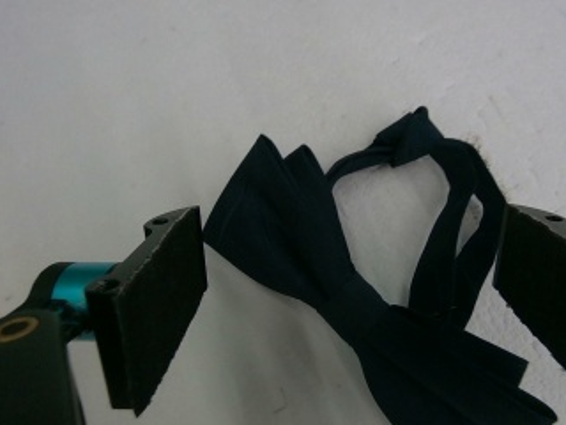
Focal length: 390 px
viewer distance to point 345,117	17.2 cm.
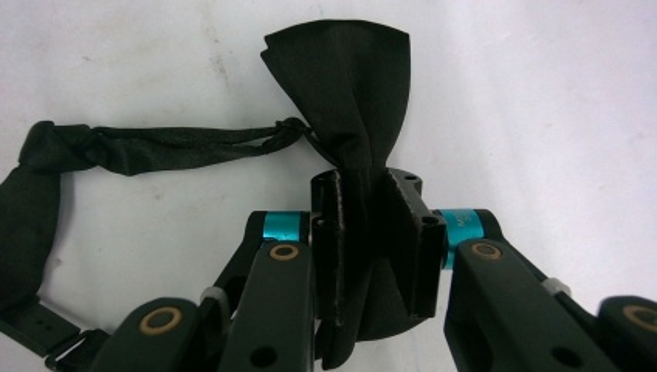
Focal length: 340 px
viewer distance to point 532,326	4.9 cm.
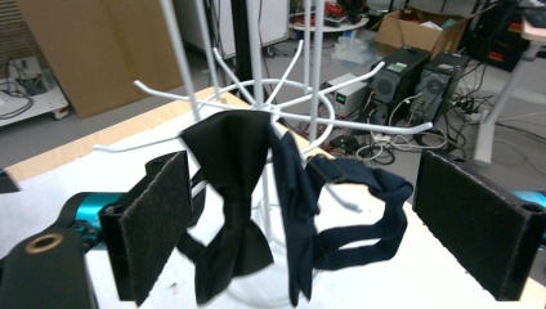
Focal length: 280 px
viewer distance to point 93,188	41.9 cm.
